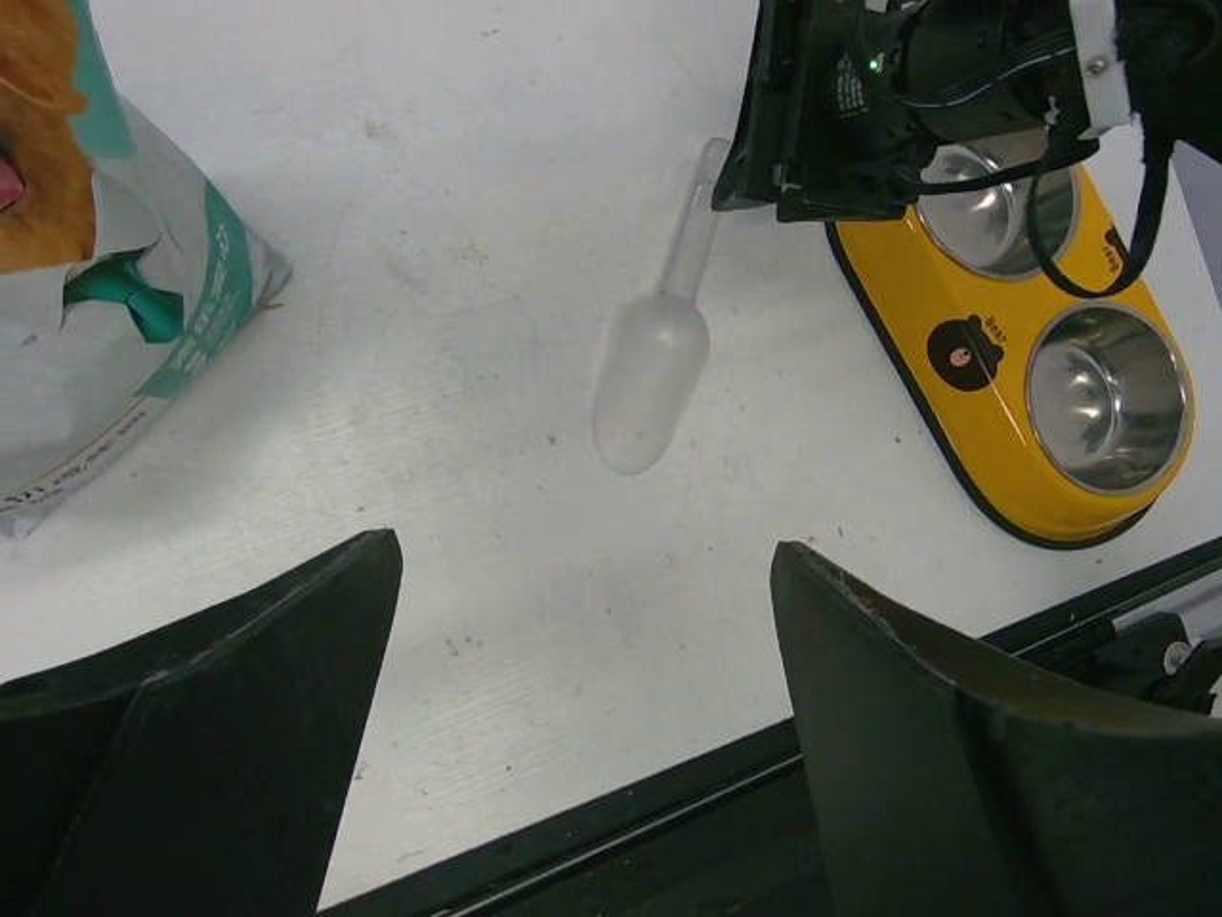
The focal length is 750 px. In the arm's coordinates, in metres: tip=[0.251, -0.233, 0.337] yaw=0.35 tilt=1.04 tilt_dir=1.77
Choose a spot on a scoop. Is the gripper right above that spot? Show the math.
Scoop: at (655, 358)
Spot straight below the gripper: (472, 561)
Offset right in the image: about 0.114 m
Offset up in the image: about 0.135 m
Image right, in the arm's axes = (cos(yaw), sin(yaw)) = (cos(0.35), sin(0.35)) = (0.939, 0.343)
Image up, in the arm's axes = (-sin(yaw), cos(yaw)) = (-0.343, 0.939)
Move = offset right * image right + offset up * image up = 0.114 * (0.939, 0.343) + 0.135 * (-0.343, 0.939) = (0.061, 0.166) m
Goal = tip + move = (0.251, -0.233) + (0.061, 0.166) = (0.312, -0.067) m
Length of the move = sqrt(0.061^2 + 0.166^2) = 0.177 m
Lined up (within 0.02 m)? 0.177 >= 0.02, so no
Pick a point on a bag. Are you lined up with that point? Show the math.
Bag: at (134, 272)
Spot straight below the gripper: (472, 561)
Offset right in the image: about -0.138 m
Offset up in the image: about 0.101 m
Image right, in the arm's axes = (cos(yaw), sin(yaw)) = (cos(0.35), sin(0.35)) = (0.939, 0.343)
Image up, in the arm's axes = (-sin(yaw), cos(yaw)) = (-0.343, 0.939)
Move = offset right * image right + offset up * image up = -0.138 * (0.939, 0.343) + 0.101 * (-0.343, 0.939) = (-0.164, 0.048) m
Goal = tip + move = (0.251, -0.233) + (-0.164, 0.048) = (0.087, -0.185) m
Length of the move = sqrt((-0.164)^2 + 0.048^2) = 0.171 m
Lined up (within 0.02 m)? 0.171 >= 0.02, so no
